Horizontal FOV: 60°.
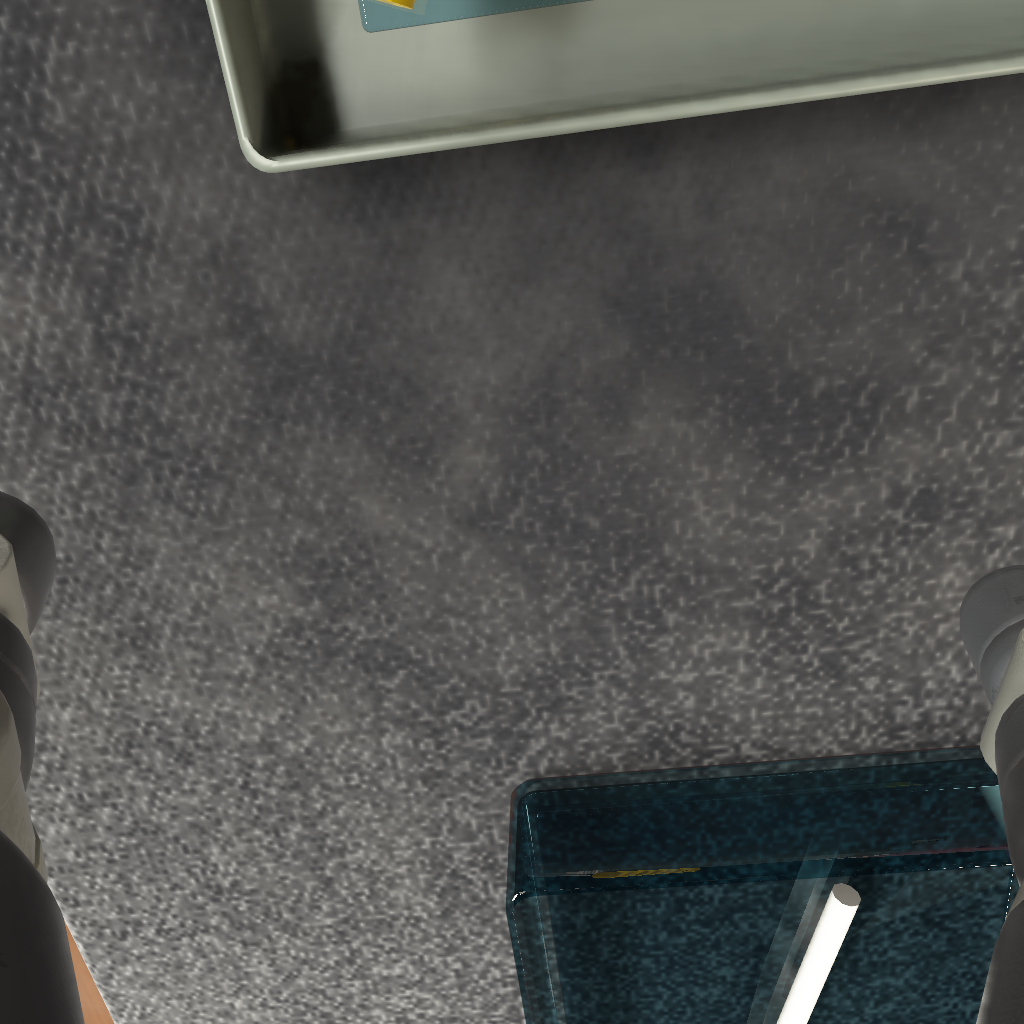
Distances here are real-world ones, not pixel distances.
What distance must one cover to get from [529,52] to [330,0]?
5.8cm

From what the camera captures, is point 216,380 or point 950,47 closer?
point 950,47

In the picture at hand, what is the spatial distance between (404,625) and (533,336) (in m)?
0.12

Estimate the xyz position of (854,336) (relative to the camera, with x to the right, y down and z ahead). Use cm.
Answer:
(11.3, -5.8, 29.5)

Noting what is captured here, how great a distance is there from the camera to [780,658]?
351mm

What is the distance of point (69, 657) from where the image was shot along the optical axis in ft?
1.19

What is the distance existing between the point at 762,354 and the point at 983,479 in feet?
0.31

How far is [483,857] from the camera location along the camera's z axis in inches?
15.85

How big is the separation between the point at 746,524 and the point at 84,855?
0.33 meters

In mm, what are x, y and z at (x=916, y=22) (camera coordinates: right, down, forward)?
(114, -138, 251)

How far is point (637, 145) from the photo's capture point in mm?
272

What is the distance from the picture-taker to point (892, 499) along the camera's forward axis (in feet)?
1.05

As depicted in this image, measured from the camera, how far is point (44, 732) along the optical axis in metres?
0.38

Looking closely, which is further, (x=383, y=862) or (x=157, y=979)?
(x=157, y=979)

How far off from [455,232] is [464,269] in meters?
0.01

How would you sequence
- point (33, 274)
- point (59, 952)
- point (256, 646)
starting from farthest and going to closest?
point (256, 646) → point (33, 274) → point (59, 952)

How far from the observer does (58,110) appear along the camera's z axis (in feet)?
0.89

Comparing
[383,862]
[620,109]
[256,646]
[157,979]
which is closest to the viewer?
[620,109]

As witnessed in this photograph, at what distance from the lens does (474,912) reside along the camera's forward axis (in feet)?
1.37

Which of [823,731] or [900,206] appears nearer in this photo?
[900,206]

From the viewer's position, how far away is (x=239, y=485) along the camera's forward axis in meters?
0.33

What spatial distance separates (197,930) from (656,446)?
12.74 inches

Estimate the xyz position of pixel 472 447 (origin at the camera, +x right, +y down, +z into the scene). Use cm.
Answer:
(-1.4, -2.3, 31.6)
